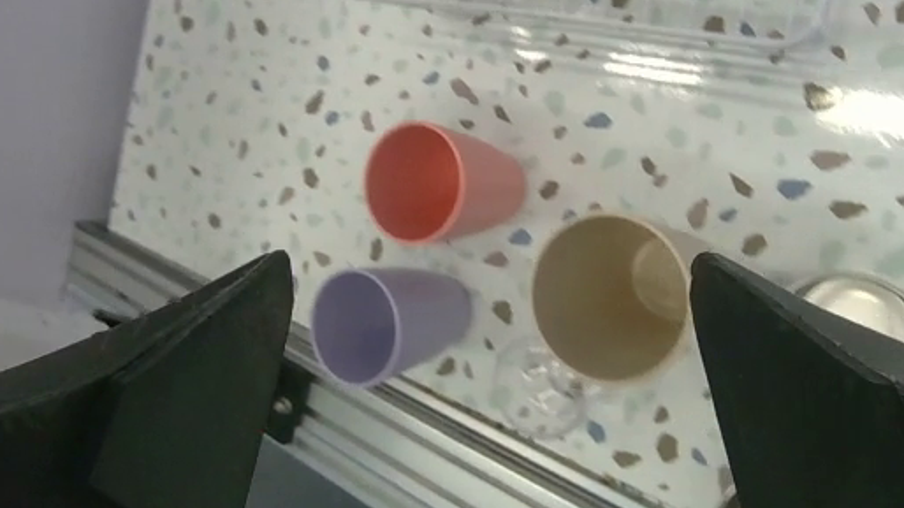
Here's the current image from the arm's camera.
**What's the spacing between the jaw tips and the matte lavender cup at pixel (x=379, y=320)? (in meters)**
approximately 0.374m

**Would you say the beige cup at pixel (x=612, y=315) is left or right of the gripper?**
right

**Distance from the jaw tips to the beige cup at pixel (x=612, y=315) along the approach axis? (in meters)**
approximately 0.121m

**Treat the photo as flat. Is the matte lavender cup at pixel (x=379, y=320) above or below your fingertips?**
below

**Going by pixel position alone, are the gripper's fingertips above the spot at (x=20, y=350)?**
yes

